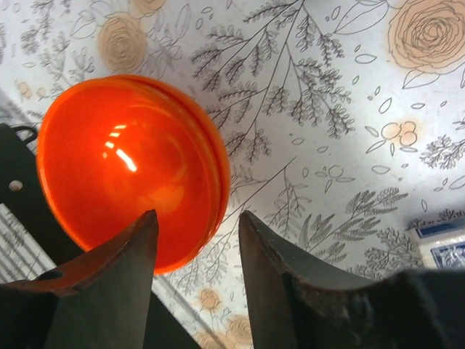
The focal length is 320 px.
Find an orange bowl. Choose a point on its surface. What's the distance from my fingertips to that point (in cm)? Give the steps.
Where the fingertips would meet: at (197, 216), depth ≈ 14.9 cm
Orange bowl: at (131, 158), depth ≈ 20.1 cm
Ahead = object depth - fingertip depth = 20.1 - 14.9 = 5.2 cm
Right of the fingertips ≈ -4.3 cm
Down from the fingertips ≈ -3.1 cm
Straight-line distance = √(ahead² + right² + down²) = √(5.2² + (-4.3)² + (-3.1)²) = 7.4 cm
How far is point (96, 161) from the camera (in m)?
0.198
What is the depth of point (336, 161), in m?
0.189
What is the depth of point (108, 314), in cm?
7.3
